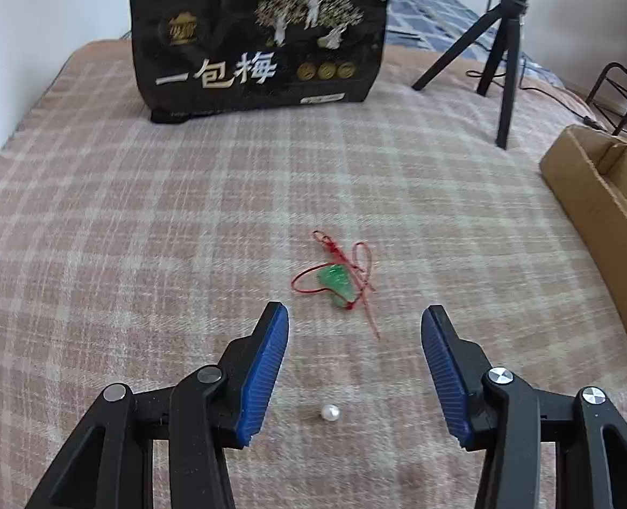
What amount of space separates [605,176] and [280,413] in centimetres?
46.9

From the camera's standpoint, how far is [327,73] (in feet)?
0.92

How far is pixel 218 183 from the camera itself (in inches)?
9.33

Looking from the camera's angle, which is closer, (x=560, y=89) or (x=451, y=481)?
(x=451, y=481)

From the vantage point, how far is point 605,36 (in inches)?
42.57

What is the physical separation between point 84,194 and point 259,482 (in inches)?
9.28

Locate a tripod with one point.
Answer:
(499, 55)

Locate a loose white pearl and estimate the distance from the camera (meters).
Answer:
[329,411], 0.155 meters

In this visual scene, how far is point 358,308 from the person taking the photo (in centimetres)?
19.3

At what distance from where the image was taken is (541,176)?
289 millimetres

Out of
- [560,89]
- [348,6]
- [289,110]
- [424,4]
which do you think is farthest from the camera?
[424,4]

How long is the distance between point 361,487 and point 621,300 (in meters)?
0.26

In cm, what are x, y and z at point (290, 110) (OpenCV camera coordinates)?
(-2.5, -13.8, 29.9)

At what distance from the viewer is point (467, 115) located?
34.3 cm

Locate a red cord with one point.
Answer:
[337, 283]

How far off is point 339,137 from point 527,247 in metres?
0.19

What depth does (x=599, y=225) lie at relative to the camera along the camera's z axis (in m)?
0.21

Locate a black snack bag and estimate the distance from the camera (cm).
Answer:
(257, 44), 24.5 cm

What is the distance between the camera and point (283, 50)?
0.26 metres

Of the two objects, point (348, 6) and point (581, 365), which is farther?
point (348, 6)

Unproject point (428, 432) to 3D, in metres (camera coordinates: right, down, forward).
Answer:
(0.059, 0.099, 0.154)
